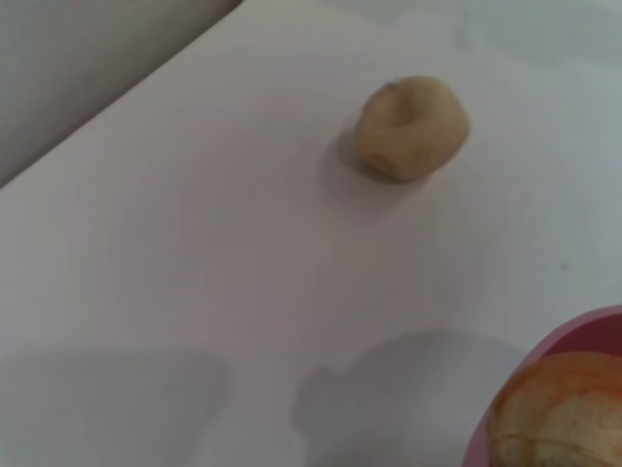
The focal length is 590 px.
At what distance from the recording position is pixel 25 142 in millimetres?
345

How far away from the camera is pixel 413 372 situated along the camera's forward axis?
283 millimetres

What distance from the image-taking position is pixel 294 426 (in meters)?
0.265

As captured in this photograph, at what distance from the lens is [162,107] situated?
1.162 feet

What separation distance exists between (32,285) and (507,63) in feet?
1.063

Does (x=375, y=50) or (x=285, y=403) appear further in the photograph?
(x=375, y=50)

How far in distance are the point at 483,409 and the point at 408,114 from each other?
0.504 ft

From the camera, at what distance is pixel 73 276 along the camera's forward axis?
0.957 feet

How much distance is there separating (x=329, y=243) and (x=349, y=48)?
0.153 meters

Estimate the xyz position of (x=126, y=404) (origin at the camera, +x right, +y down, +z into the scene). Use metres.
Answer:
(-0.078, 0.074, 0.263)

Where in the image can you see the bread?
[559, 413]

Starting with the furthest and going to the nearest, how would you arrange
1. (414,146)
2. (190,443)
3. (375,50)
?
(375,50), (414,146), (190,443)

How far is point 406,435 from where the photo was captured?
0.268 metres

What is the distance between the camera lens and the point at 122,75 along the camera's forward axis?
38.4cm

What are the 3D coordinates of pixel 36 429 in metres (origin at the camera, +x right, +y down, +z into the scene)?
(-0.114, 0.082, 0.254)

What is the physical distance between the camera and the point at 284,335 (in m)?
0.287

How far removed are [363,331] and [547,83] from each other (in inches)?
8.87

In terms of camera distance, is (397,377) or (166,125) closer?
(397,377)
